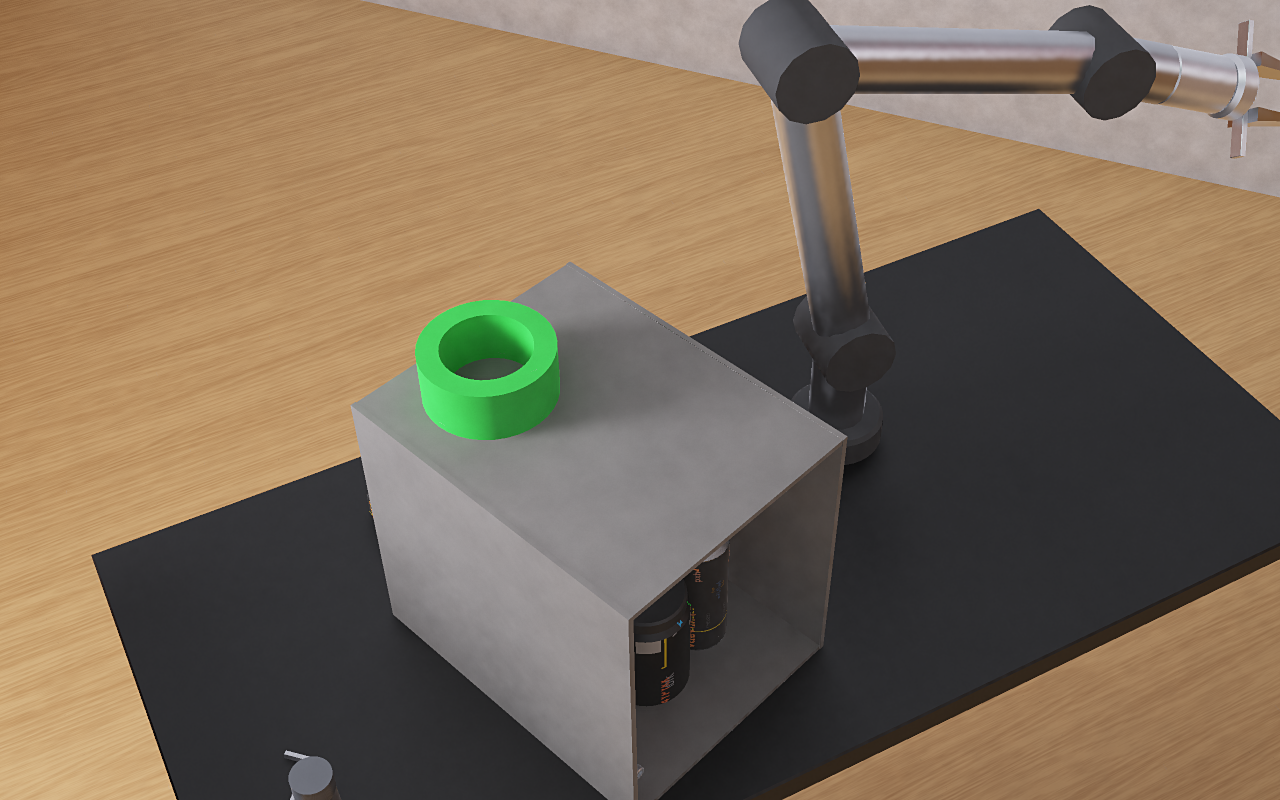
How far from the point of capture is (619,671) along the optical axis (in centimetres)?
116.6

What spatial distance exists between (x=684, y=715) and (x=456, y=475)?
326 millimetres

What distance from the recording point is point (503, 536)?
3.892 ft

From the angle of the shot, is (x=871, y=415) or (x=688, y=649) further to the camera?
(x=871, y=415)

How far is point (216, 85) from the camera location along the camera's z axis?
371.8cm

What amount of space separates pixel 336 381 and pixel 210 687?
64.26 inches

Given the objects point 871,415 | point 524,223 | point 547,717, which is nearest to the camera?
point 547,717

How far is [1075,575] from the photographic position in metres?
1.482

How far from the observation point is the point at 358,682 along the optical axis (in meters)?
1.406

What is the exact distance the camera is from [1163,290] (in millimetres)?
3153

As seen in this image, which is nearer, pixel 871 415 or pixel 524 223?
pixel 871 415

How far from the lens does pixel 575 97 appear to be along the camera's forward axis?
3.663m

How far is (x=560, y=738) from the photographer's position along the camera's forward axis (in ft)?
4.340

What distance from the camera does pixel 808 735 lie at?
136.1cm

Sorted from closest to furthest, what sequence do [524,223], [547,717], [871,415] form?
[547,717]
[871,415]
[524,223]

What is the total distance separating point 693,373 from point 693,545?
18.3cm

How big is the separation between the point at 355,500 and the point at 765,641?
0.436m

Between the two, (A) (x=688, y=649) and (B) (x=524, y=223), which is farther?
(B) (x=524, y=223)

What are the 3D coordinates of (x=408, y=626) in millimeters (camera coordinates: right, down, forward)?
(-214, 209, 1447)

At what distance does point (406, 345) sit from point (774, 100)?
1.906 meters

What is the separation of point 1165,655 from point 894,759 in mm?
495

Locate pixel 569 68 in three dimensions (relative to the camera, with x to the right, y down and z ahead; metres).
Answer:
(-0.169, -0.793, 3.750)

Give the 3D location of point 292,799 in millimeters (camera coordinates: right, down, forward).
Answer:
(-292, 335, 1316)
